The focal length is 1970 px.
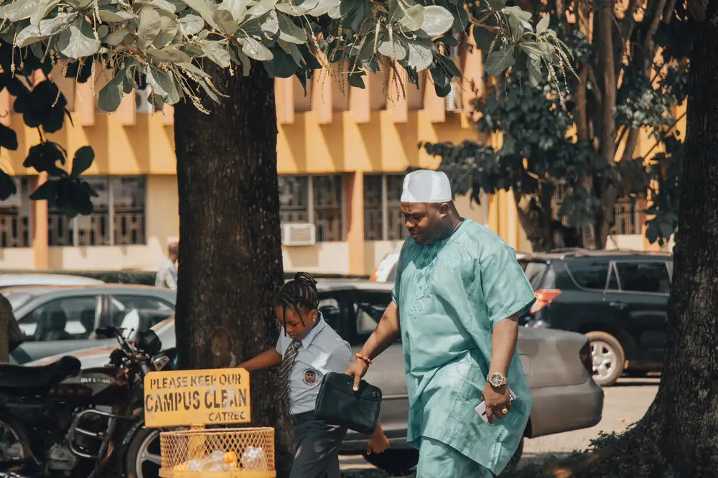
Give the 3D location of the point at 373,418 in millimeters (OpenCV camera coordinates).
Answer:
(62, 792, 8690)

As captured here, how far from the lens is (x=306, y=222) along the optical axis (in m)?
50.7

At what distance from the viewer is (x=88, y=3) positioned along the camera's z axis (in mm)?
6952

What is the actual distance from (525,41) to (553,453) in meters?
7.58

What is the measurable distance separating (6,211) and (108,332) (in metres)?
36.1

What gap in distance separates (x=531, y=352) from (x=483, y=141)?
2195 centimetres

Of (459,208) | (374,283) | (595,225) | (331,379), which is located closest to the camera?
(331,379)

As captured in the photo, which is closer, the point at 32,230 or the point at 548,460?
the point at 548,460

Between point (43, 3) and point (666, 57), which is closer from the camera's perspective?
point (43, 3)

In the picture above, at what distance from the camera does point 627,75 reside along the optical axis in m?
31.3

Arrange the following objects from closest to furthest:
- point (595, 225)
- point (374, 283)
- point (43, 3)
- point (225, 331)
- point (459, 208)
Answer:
1. point (43, 3)
2. point (225, 331)
3. point (374, 283)
4. point (595, 225)
5. point (459, 208)

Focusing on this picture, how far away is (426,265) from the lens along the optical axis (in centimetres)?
819

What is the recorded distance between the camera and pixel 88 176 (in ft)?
161

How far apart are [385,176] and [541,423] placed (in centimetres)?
3548

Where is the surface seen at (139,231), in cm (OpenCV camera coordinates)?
(-558, -19, 5004)

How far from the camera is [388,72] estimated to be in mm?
8874

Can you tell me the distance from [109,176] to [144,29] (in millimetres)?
42931

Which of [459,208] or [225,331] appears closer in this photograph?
[225,331]

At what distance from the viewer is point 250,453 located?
821 cm

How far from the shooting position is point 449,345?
26.1 ft

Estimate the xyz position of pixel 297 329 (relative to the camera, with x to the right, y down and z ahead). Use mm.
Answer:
(-292, 428, 9347)

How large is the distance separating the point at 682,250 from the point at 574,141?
23923mm

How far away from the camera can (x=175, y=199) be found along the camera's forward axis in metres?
50.4
